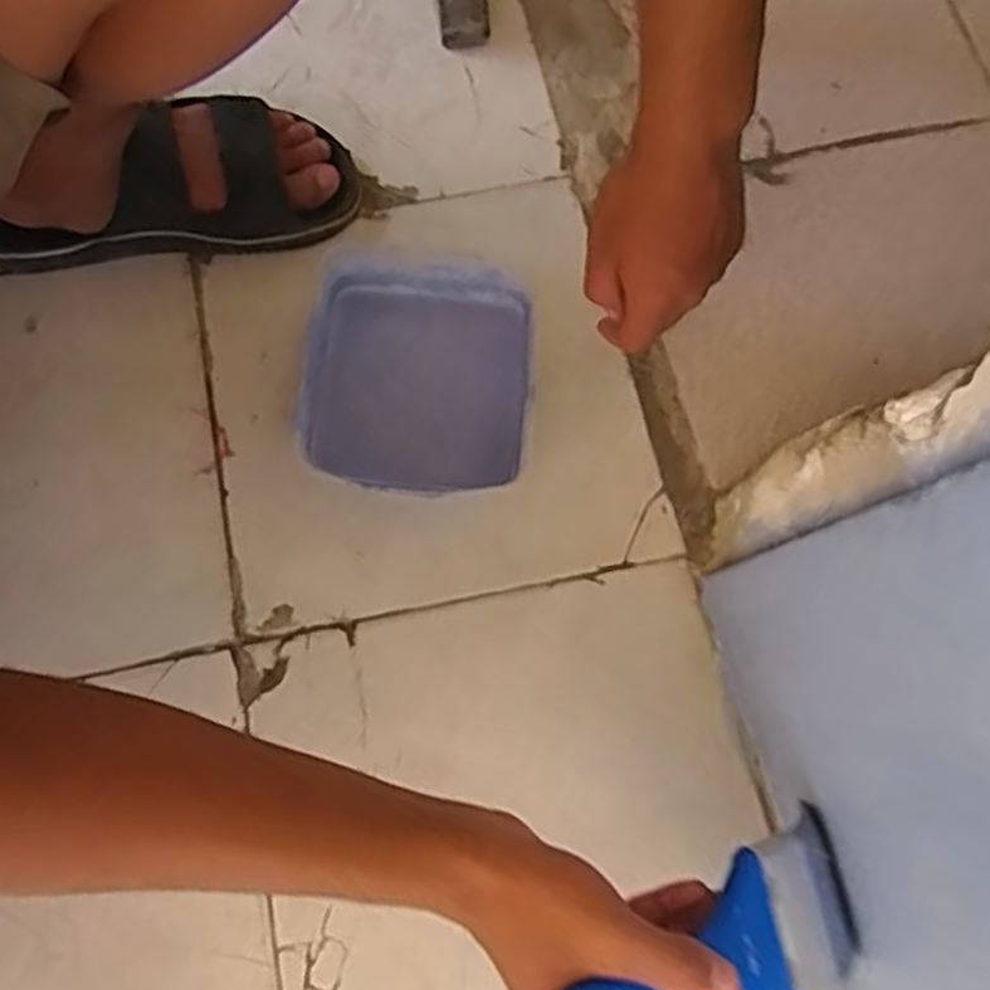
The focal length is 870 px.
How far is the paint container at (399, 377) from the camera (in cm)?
60.3
